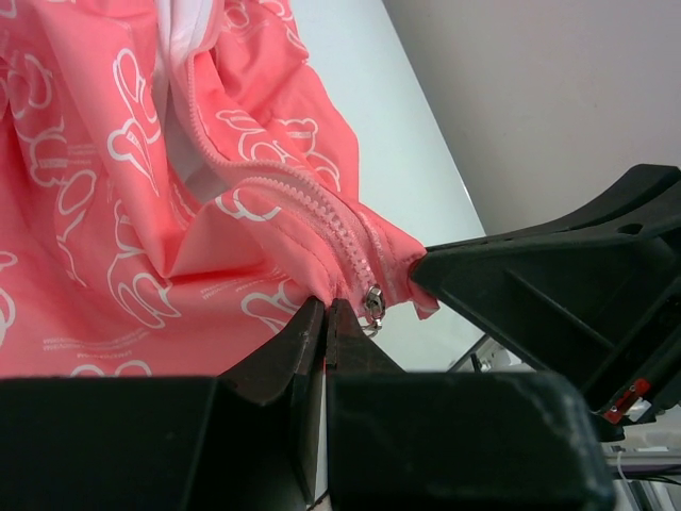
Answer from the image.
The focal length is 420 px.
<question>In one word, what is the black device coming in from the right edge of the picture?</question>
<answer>Gripper</answer>
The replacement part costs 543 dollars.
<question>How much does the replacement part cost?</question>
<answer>543 dollars</answer>
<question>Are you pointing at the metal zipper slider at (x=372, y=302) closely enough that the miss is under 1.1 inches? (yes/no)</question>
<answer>yes</answer>
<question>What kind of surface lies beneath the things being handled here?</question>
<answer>They are over a plain, pale, smooth surface.</answer>
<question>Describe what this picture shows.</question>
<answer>Black robotic grippers are holding the zippered edge of a pinkish-red fabric item printed with white outlines, above a pale surface.</answer>
